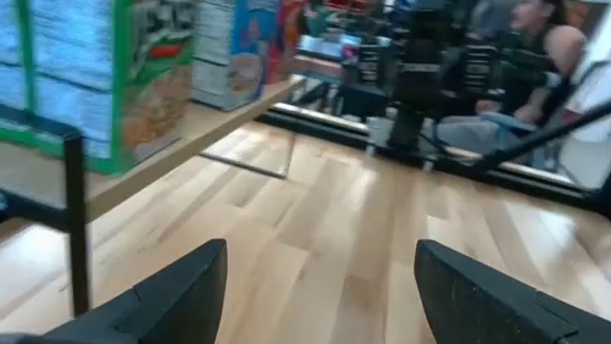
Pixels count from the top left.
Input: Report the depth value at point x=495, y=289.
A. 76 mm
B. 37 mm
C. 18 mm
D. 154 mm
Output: A.
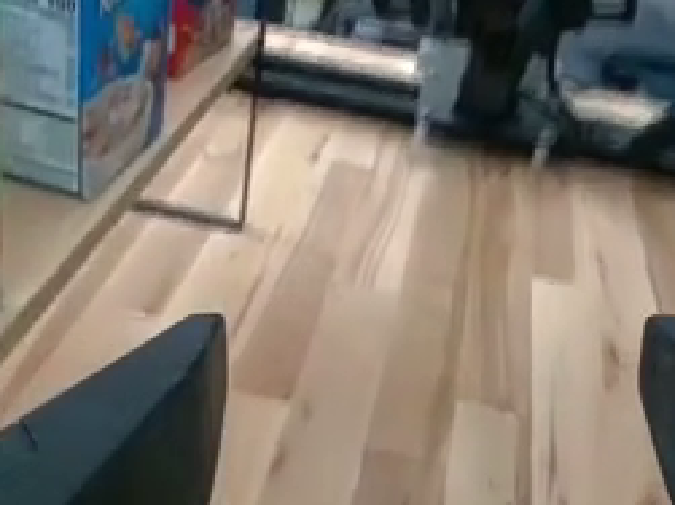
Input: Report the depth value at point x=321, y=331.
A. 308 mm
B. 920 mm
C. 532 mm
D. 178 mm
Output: C.
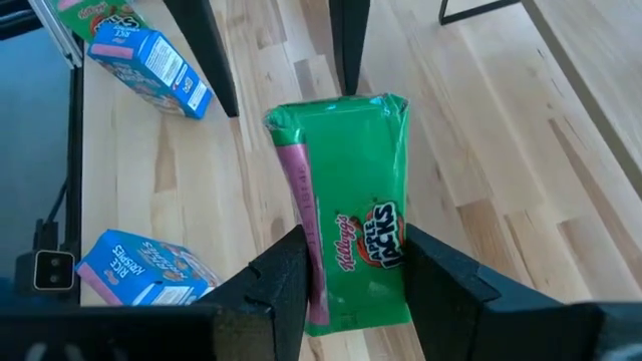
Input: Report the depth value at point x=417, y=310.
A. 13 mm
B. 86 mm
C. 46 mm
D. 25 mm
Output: B.
